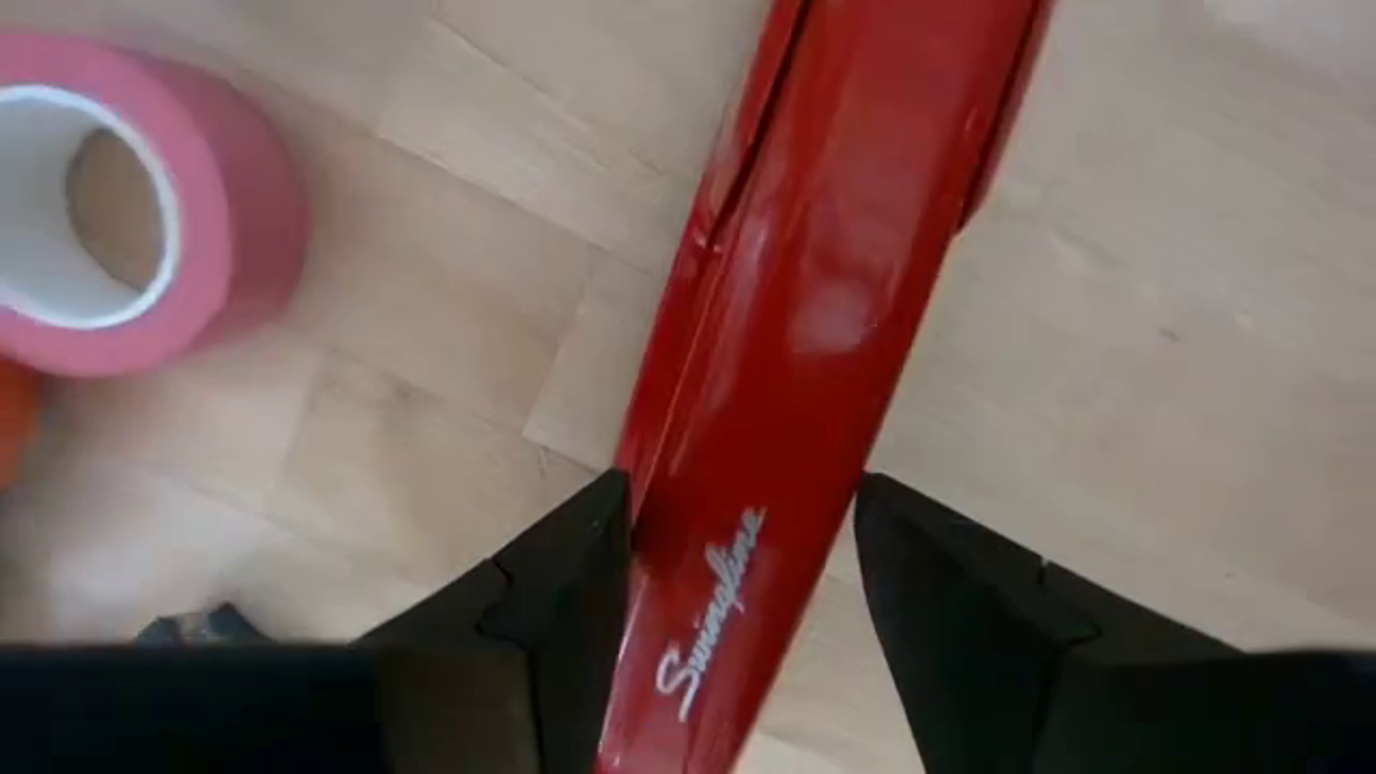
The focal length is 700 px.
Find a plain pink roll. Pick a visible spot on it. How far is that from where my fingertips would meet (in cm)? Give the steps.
Where the fingertips would meet: at (752, 504), depth ≈ 10.9 cm
Plain pink roll: at (82, 325), depth ≈ 12.8 cm
Forward = object depth - fingertip depth = 12.8 - 10.9 = 1.9 cm
Right of the fingertips ≈ -12.3 cm
Down from the fingertips ≈ -3.0 cm
Total distance = sqrt(forward^2 + right^2 + down^2) = sqrt(1.9^2 + (-12.3)^2 + (-3.0)^2) = 12.8 cm
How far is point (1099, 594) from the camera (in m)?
0.068
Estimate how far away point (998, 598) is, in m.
0.067
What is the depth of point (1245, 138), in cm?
13.8
